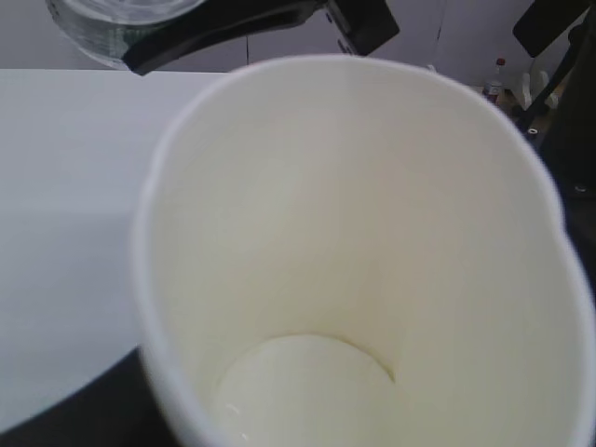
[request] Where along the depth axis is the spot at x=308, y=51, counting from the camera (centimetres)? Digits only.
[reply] 161.2
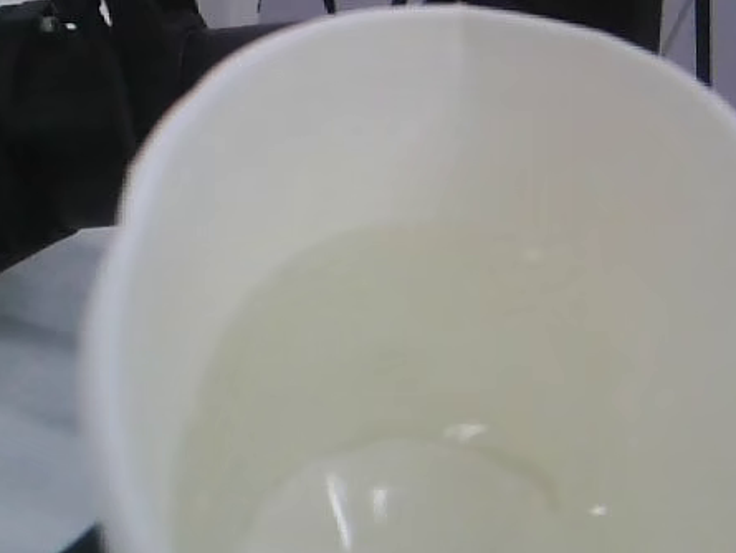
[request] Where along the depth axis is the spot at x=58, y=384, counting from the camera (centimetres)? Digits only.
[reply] 25.9
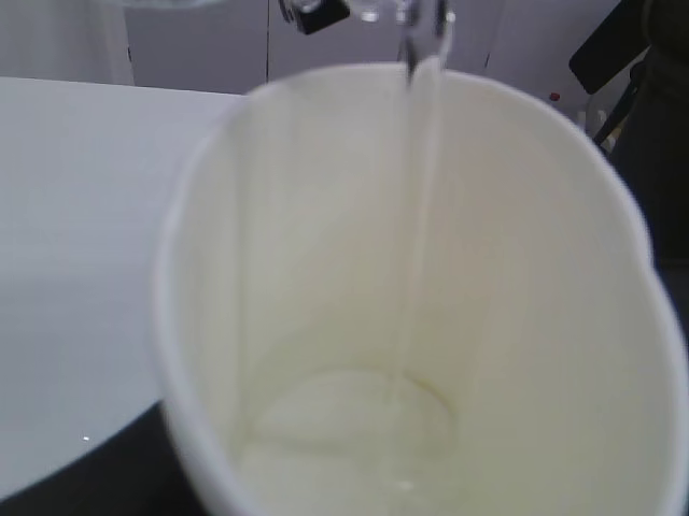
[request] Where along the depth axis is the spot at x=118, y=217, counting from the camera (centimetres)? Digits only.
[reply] 32.0
